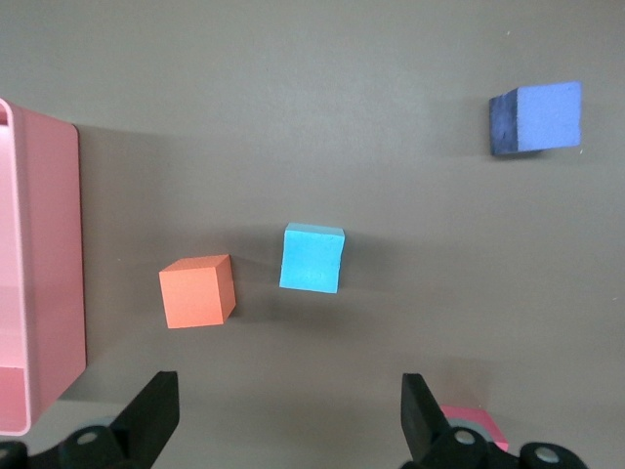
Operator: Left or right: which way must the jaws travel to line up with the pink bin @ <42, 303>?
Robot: My answer: left.
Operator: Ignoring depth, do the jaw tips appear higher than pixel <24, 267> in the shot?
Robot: No.
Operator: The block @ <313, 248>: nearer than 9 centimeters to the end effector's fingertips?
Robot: no
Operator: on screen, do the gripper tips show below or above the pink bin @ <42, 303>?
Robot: The gripper tips appear below the pink bin @ <42, 303> in the picture.
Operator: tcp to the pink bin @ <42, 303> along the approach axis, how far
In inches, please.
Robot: 8.2 inches forward.
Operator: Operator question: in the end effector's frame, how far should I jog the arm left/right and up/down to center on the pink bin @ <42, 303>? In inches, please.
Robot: Shift 10.3 inches left and 0.8 inches down.
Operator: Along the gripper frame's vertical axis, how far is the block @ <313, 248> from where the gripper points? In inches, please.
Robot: It's 1.3 inches up.
